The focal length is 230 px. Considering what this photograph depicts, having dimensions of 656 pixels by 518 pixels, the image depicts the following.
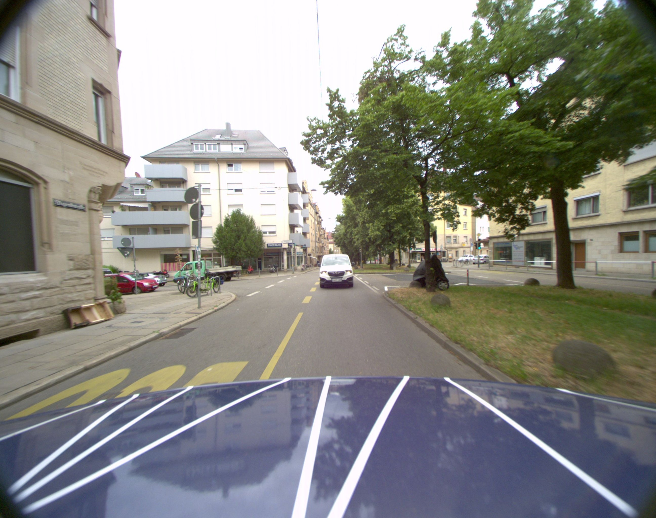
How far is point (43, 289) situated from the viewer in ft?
17.0

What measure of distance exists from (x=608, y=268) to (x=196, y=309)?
24714mm

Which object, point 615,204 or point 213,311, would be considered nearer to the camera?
point 213,311

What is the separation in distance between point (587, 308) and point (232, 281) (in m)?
22.2

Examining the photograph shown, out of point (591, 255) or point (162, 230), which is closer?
point (591, 255)

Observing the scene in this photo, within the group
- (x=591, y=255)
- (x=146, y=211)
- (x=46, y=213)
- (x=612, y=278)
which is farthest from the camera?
(x=146, y=211)

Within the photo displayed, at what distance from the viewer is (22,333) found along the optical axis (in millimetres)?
4701

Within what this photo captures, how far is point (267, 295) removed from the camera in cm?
1176

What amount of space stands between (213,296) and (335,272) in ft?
20.8

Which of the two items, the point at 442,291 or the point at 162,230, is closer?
the point at 442,291

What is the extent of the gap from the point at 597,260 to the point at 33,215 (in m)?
27.9

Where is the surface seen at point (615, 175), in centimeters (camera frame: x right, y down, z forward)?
(1877, -564, 1511)

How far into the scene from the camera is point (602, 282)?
40.4 feet

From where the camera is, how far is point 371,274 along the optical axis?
69.6 ft

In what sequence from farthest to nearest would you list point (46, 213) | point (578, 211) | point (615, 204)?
point (578, 211)
point (615, 204)
point (46, 213)

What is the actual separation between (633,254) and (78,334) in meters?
26.4

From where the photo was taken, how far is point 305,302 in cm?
882

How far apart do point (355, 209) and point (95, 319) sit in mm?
21242

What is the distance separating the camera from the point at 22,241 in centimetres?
497

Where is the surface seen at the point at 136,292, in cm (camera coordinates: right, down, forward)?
(-1282, 202, 1535)

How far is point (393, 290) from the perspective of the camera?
33.6 ft

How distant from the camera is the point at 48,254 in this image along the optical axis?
208 inches

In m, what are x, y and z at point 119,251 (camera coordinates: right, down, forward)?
(-13.01, -0.61, 14.31)
